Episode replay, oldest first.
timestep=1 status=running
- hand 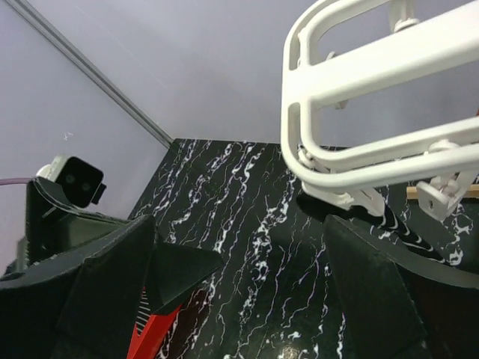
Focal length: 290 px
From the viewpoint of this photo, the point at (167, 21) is 0.550 m away.
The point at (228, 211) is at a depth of 0.747 m.
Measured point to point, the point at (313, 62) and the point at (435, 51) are 0.064 m apart.
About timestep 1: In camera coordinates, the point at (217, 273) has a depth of 0.666 m.
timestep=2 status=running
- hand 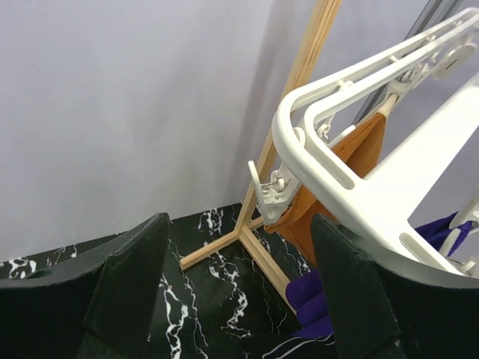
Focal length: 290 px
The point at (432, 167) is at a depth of 0.156 m.
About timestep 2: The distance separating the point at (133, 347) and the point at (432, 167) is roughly 0.164 m.
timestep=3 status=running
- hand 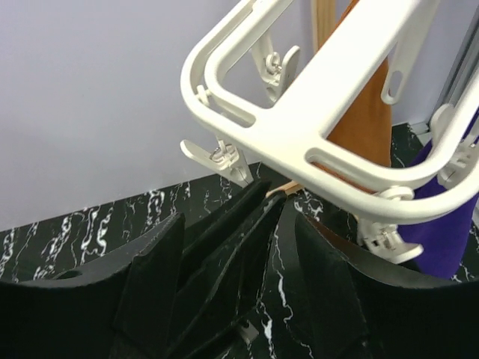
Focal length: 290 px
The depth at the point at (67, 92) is 0.447 m.
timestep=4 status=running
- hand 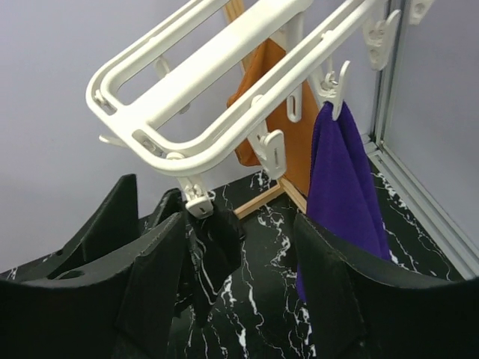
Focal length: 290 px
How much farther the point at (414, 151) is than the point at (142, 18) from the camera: 0.196 m.
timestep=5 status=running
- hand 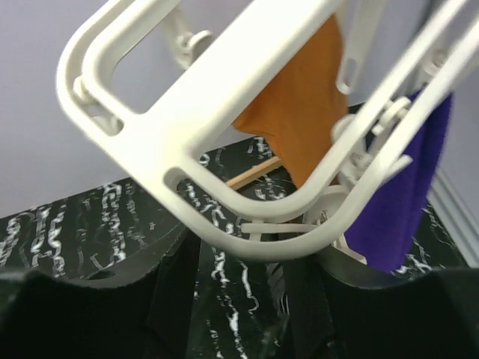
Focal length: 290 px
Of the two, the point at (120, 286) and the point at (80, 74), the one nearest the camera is the point at (120, 286).
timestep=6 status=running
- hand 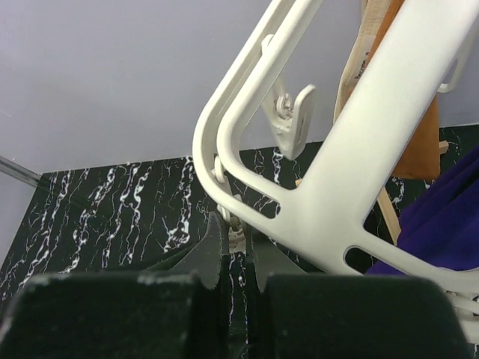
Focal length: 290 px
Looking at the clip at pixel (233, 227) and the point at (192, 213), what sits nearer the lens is the clip at pixel (233, 227).
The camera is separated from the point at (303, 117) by 0.159 m.
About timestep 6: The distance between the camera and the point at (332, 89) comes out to 0.483 m.
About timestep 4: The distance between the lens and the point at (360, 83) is 0.608 m.
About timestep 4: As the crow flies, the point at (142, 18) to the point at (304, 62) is 0.343 m.
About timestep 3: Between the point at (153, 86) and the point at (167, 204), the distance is 0.290 m.
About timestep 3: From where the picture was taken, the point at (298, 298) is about 0.501 m away.
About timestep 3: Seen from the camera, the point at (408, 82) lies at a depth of 0.547 m.
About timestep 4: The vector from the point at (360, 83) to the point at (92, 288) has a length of 0.656 m.
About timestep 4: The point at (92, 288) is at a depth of 0.060 m.
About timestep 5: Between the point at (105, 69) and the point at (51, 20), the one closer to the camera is the point at (105, 69).
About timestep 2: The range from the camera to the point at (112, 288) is 0.086 m.
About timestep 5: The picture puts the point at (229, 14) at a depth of 0.389 m.
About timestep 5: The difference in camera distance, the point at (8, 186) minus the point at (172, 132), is 0.473 m.
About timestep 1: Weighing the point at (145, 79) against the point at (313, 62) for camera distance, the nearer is the point at (313, 62).
